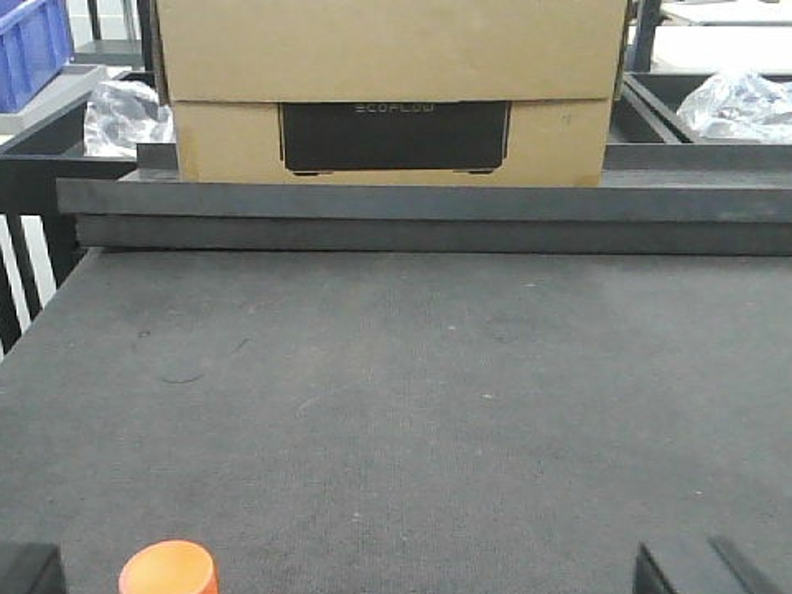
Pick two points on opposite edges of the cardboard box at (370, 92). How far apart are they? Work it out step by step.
Actual size ≈ 45.9 cm
Edge pixels: (165, 92), (613, 92)
Size in pixels = 613 − 165 = 448 px
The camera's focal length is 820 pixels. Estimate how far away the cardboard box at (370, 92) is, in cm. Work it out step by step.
Distance from the camera = focal length × actual size ÷ size in pixels = 820 × 45.9 ÷ 448 = 84.0 cm
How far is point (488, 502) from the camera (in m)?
0.553
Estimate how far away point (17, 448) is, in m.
0.618
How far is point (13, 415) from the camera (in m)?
0.657
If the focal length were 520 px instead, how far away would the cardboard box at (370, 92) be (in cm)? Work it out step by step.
Distance from the camera = focal length × actual size ÷ size in pixels = 520 × 45.9 ÷ 448 = 53.3 cm
